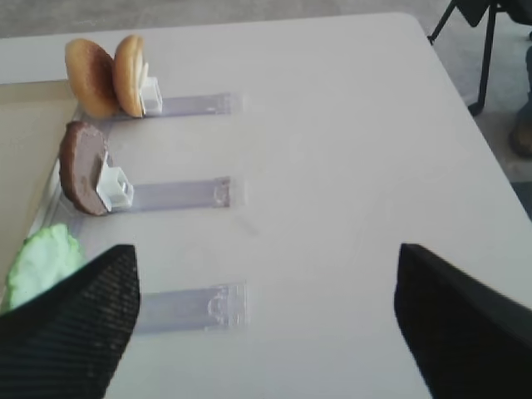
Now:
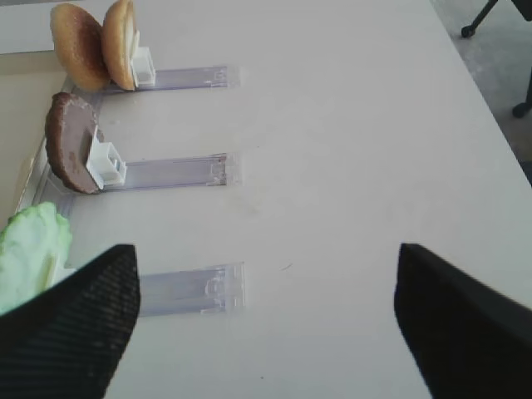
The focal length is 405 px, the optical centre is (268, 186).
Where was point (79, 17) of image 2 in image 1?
[92, 50]
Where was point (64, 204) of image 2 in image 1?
[73, 225]
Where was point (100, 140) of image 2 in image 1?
[110, 165]
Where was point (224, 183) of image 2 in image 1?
[228, 204]
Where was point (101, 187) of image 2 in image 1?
[110, 209]
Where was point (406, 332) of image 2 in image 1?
on the gripper
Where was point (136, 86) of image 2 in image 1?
[144, 114]
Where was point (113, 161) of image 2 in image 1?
[121, 184]
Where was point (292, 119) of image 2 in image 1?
[292, 143]
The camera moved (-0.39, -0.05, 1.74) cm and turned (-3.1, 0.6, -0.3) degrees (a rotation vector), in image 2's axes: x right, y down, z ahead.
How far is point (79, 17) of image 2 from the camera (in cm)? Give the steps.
Same point in image 1: (92, 50)
Lens distortion: small
Without the rotation = (92, 50) rotated by (3.1, -0.6, 0.3) degrees = (84, 23)
Shift in y = 23 - 17 = 6 px, too small to triangulate
Estimated depth: about 43.3 cm
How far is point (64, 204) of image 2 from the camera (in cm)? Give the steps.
Same point in image 1: (73, 225)
Lens distortion: small
Without the rotation = (73, 225) rotated by (3.1, -0.6, 0.3) degrees = (68, 202)
Shift in x = 68 - 64 = 4 px, too small to triangulate
Estimated depth: about 39.0 cm
